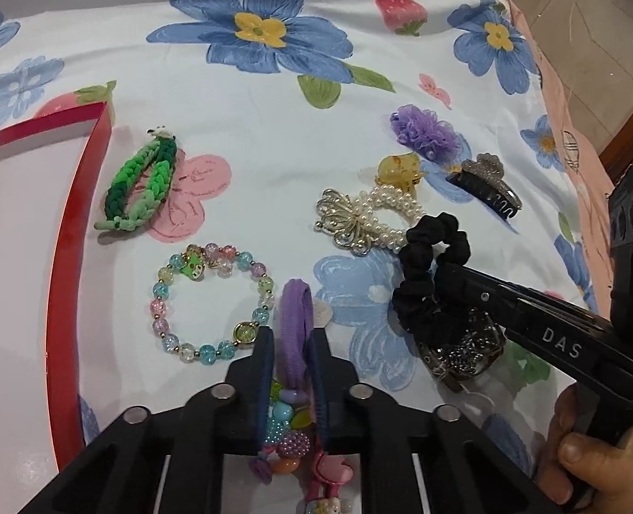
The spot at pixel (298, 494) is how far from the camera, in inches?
3.8 inches
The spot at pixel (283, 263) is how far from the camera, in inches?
6.3 inches
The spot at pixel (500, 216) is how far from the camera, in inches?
10.7 inches
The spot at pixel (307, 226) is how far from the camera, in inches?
7.0 inches
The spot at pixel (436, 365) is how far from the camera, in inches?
6.2 inches
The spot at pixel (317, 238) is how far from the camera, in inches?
6.9 inches
